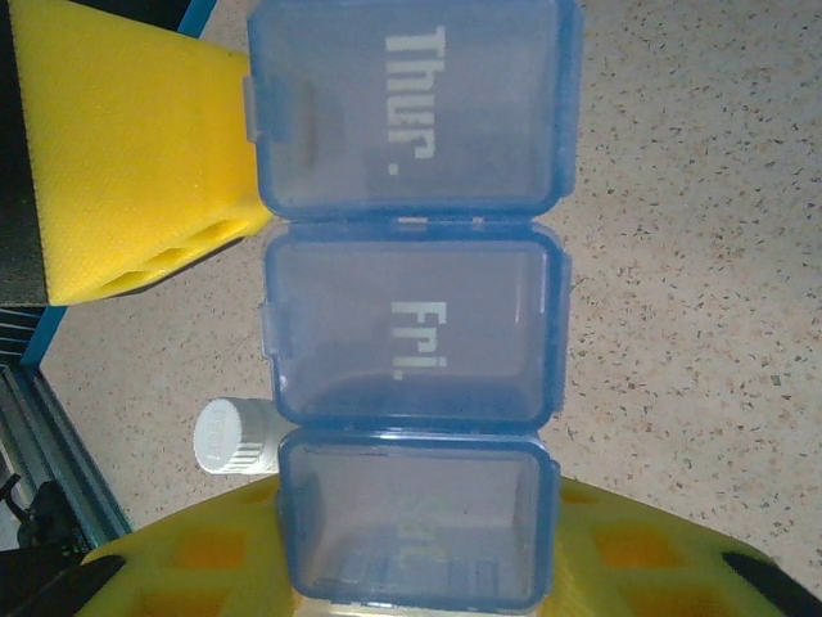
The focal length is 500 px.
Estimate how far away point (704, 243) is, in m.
0.243
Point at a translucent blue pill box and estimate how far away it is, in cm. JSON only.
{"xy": [401, 519], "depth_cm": 7.1}
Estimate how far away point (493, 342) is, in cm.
6.4
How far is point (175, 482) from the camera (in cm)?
40.8
